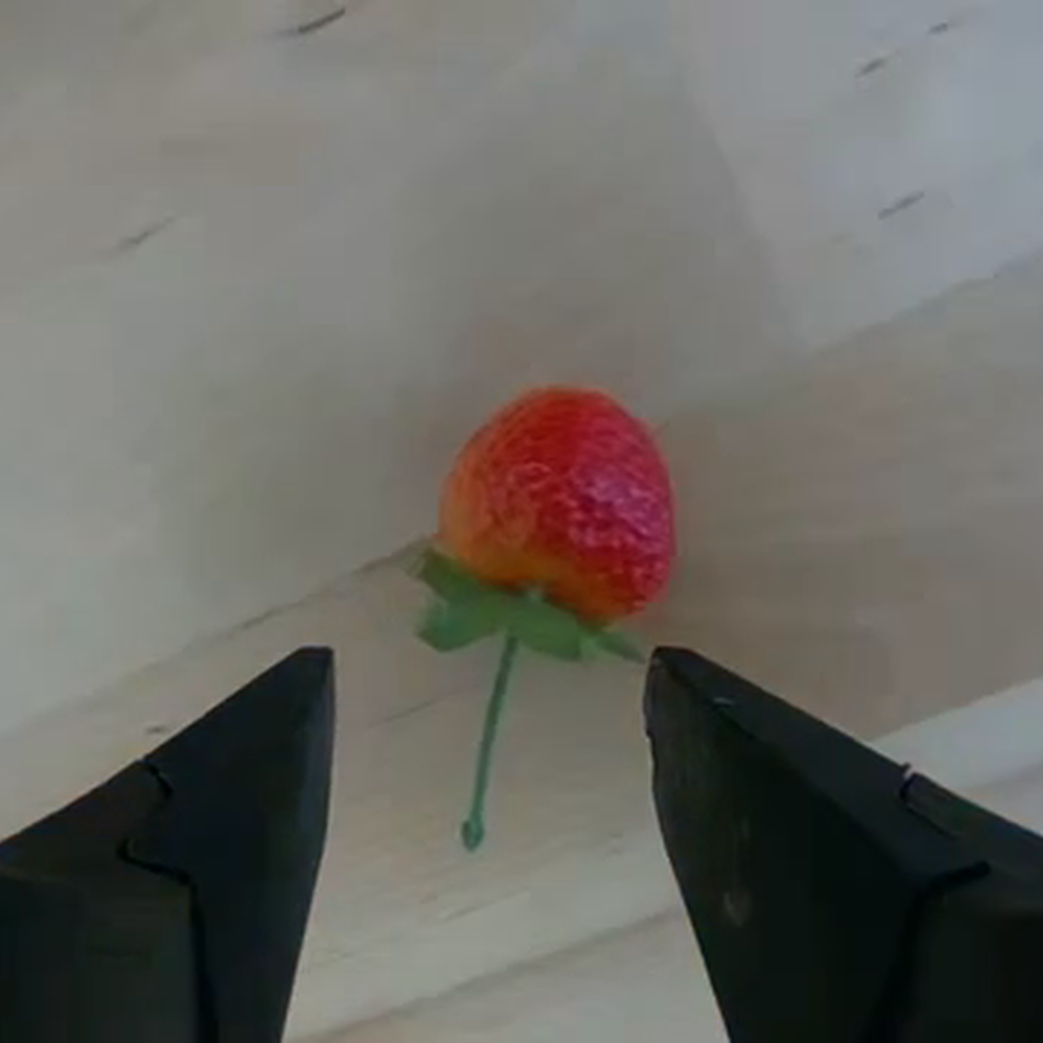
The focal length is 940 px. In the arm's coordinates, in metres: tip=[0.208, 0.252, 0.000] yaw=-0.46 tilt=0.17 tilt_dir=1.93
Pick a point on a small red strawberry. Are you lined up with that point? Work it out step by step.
Small red strawberry: pixel (554, 560)
Where the gripper would land: (490, 659)
Offset right in the image ≈ 0.008 m
Offset up in the image ≈ 0.016 m
Image right, in the arm's axes = (cos(yaw), sin(yaw)) = (cos(-0.46), sin(-0.46)) = (0.896, -0.444)
Image up, in the arm's axes = (-sin(yaw), cos(yaw)) = (0.444, 0.896)
Move = offset right * image right + offset up * image up = 0.008 * (0.896, -0.444) + 0.016 * (0.444, 0.896) = (0.014, 0.011) m
New position = tip + move = (0.208, 0.252) + (0.014, 0.011) = (0.222, 0.263) m
Length of the move = sqrt(0.014^2 + 0.011^2) = 0.018 m
Lined up (within 0.02 m)? 0.018 < 0.02, so yes
